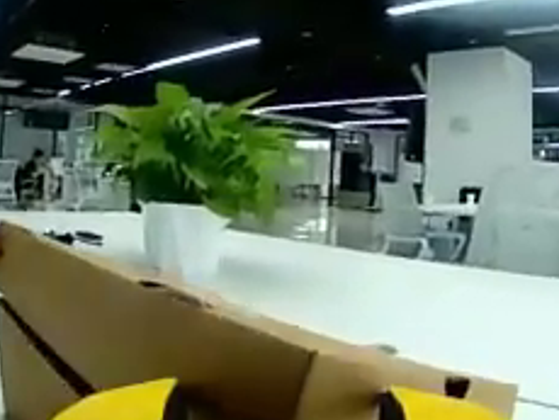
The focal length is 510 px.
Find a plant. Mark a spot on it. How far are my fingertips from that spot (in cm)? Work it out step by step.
Where the fingertips would meet: at (305, 368), depth ≈ 12.8 cm
Plant: at (185, 149), depth ≈ 83.5 cm
Ahead = object depth - fingertip depth = 83.5 - 12.8 = 70.7 cm
Right of the fingertips ≈ -13.8 cm
Down from the fingertips ≈ -7.3 cm
Distance = sqrt(ahead^2 + right^2 + down^2) = sqrt(70.7^2 + (-13.8)^2 + (-7.3)^2) = 72.4 cm
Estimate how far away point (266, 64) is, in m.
5.757
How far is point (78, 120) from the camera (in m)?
5.649
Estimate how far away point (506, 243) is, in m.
1.137
